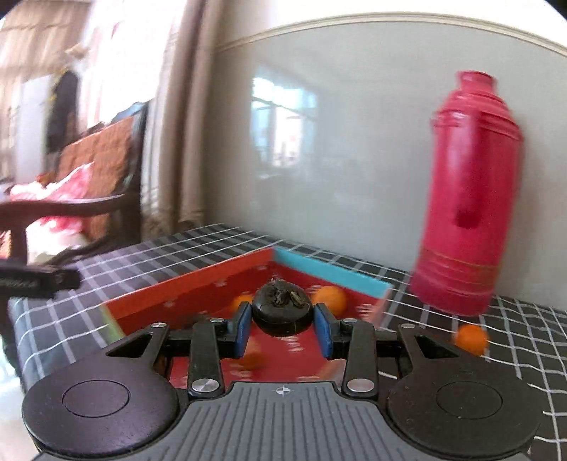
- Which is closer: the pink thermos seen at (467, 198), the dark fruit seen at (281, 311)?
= dark fruit
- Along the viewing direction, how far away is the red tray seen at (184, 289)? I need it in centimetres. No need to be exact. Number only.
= 25
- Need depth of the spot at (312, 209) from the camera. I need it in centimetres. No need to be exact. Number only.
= 58
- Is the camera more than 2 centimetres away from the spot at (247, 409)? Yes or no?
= yes
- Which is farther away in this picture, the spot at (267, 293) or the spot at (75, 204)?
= spot at (75, 204)
